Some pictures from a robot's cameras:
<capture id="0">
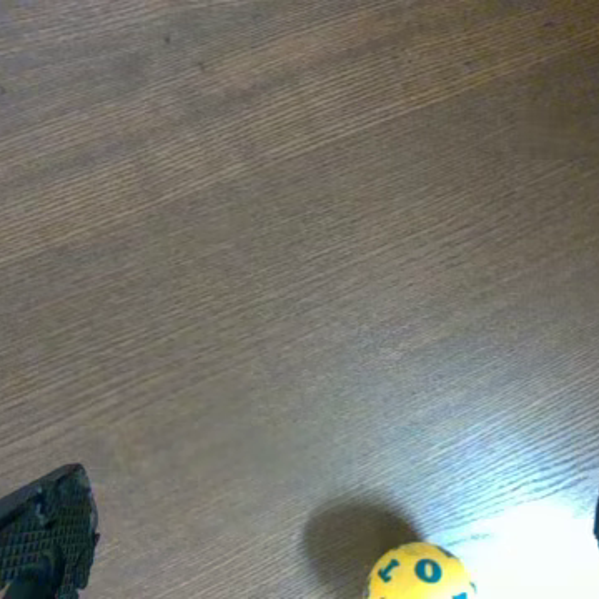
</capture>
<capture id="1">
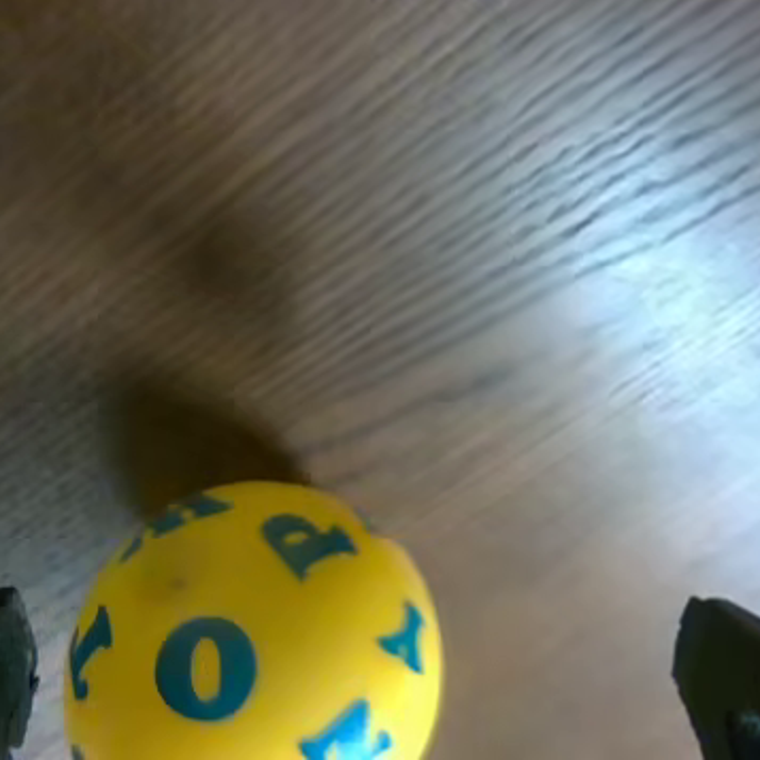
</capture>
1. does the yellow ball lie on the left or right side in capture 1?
left
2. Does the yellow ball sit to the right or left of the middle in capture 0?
right
